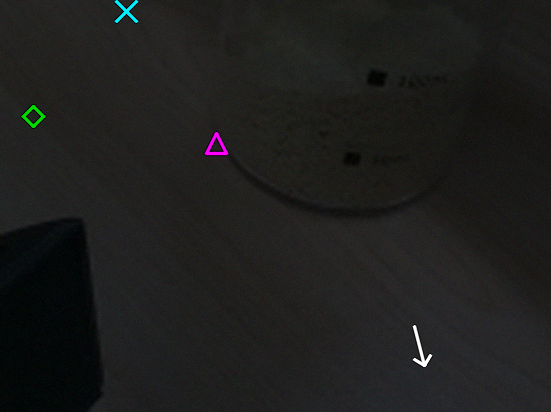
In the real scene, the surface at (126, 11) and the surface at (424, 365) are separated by 12.4 cm, point to point.
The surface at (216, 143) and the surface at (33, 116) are 4.1 cm apart.
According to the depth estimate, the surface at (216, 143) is 17.9 cm from the camera.
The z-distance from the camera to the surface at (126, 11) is 20.8 cm.
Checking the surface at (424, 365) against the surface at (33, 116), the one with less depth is the surface at (424, 365).
